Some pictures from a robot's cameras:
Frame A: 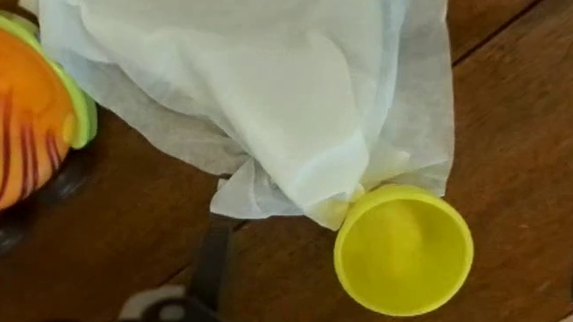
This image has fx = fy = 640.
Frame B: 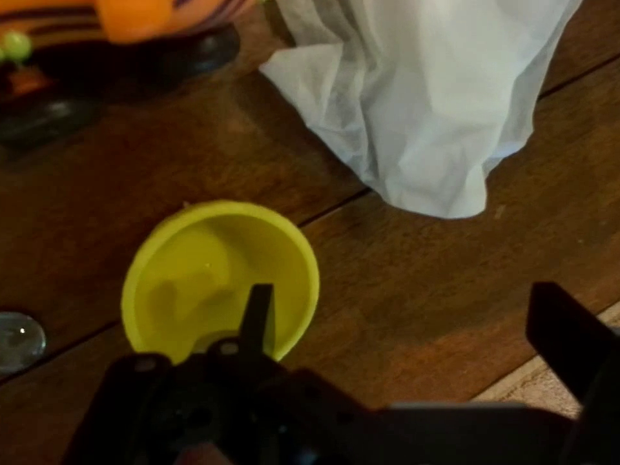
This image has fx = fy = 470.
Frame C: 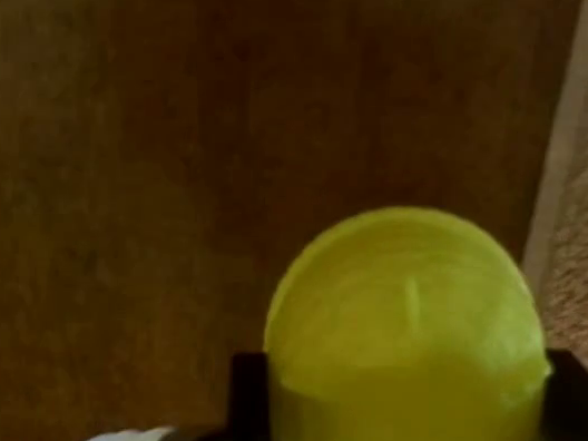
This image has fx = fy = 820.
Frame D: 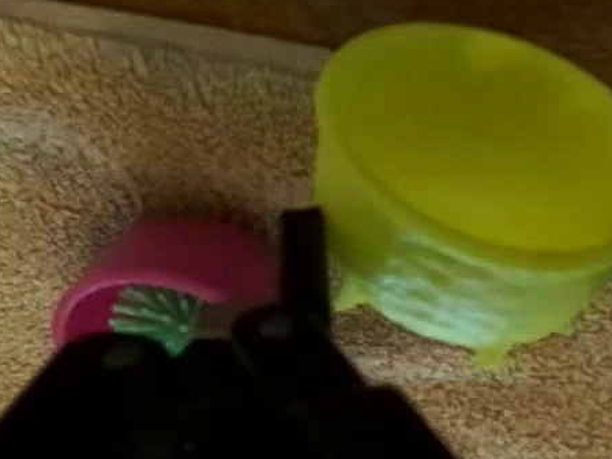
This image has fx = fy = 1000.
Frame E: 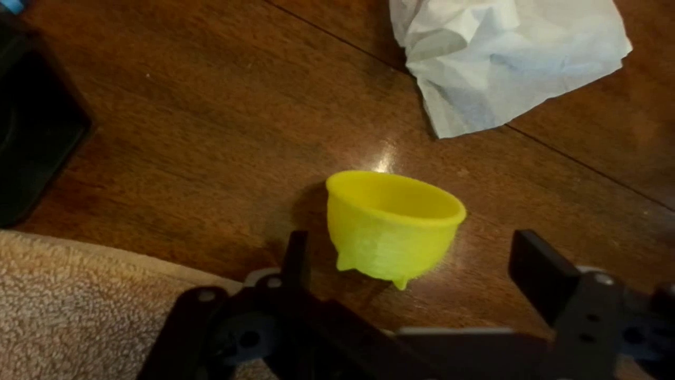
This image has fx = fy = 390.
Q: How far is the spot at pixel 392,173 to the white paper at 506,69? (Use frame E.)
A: About 95 millimetres apart.
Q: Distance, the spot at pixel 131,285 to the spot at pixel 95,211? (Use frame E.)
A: Roughly 35 millimetres in a straight line.
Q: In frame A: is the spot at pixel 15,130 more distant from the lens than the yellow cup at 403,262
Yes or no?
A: no
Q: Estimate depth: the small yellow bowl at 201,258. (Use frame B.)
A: 172 millimetres from the camera.
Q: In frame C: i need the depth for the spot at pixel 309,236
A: That's 200 millimetres.
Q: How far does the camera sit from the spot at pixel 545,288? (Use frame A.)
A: It's roughly 319 millimetres from the lens.
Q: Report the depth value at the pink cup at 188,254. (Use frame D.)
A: The camera is 240 millimetres from the pink cup at 188,254.
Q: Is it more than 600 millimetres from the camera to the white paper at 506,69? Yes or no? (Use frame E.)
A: no
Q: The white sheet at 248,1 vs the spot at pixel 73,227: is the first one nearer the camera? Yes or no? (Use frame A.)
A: yes
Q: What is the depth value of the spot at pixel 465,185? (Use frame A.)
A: That's 306 millimetres.
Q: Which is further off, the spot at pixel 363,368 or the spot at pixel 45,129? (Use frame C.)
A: The spot at pixel 45,129.
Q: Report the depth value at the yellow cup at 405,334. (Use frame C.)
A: Its depth is about 140 millimetres.
